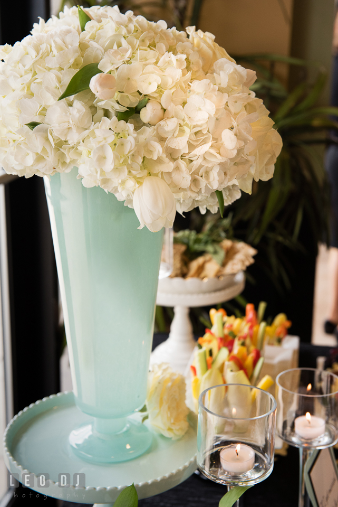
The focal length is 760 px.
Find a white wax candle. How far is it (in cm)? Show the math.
Pixel: (237, 458)
Opposite edges: (220, 458), (254, 459)
Apparent span = √((254 - 220)² + (459 - 458)²) = 34 px
True span ≈ 4.1 cm
Distance = focal length × true span / apparent span = 760 × 4.1 / 34 = 91.6 cm
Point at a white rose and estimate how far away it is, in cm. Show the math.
Pixel: (167, 401)
Opposite edges: (161, 364), (173, 439)
Apparent span = √((173 - 161)² + (439 - 364)²) = 76 px
True span ≈ 10.1 cm
Distance = focal length × true span / apparent span = 760 × 10.1 / 76 = 101.0 cm
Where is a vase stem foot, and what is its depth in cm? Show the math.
Pixel: (109, 441)
Opposite edges: (69, 443), (152, 438)
Apparent span = √((152 - 69)² + (443 - 438)²) = 83 px
True span ≈ 10.7 cm
Distance = focal length × true span / apparent span = 760 × 10.7 / 83 = 98.0 cm
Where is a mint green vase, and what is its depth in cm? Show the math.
Pixel: (106, 313)
Opposite edges: (74, 168), (118, 459)
Apparent span = √((118 - 74)² + (459 - 168)²) = 294 px
True span ≈ 35.5 cm
Distance = focal length × true span / apparent span = 760 × 35.5 / 294 = 91.8 cm
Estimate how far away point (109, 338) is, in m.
0.917
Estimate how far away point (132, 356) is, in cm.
93.8
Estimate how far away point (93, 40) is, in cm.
80.2
